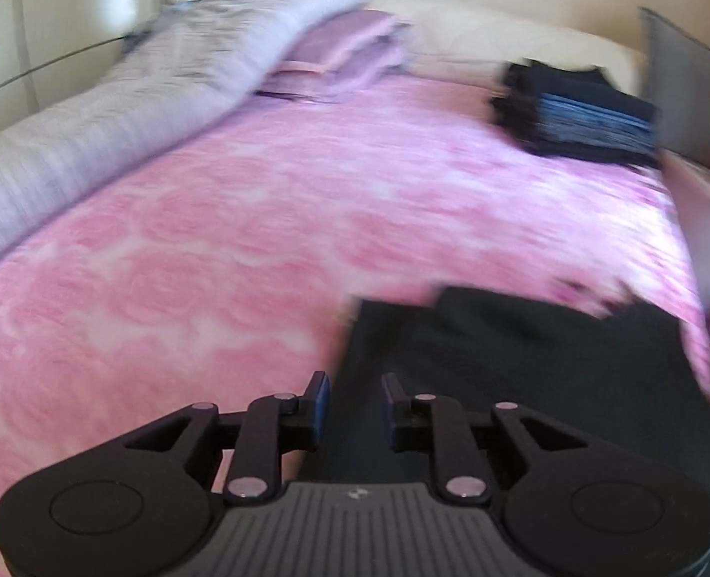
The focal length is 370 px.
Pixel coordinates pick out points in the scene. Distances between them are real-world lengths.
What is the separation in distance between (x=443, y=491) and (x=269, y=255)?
1.076 ft

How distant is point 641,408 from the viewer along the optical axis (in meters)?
0.182

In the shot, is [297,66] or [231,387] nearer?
[231,387]

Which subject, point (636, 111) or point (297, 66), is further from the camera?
point (297, 66)

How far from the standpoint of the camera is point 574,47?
75.7 cm

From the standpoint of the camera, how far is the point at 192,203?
0.444 m

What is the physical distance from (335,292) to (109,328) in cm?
21.3

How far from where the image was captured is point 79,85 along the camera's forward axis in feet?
4.546

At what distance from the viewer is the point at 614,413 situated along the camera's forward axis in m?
0.183

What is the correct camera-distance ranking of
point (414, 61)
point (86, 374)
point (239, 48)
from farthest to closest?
point (414, 61), point (239, 48), point (86, 374)

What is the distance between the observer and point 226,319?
0.299 m

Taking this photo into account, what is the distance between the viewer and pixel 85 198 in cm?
47.0

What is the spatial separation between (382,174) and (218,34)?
62.0 centimetres

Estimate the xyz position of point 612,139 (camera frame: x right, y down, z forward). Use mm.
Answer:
(525, -310, 587)

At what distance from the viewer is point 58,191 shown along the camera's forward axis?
1.408 feet

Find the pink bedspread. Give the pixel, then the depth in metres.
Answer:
(214,251), 0.370 metres

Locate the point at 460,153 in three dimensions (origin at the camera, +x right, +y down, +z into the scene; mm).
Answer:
(171, -221, 563)

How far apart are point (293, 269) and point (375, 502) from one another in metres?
0.301
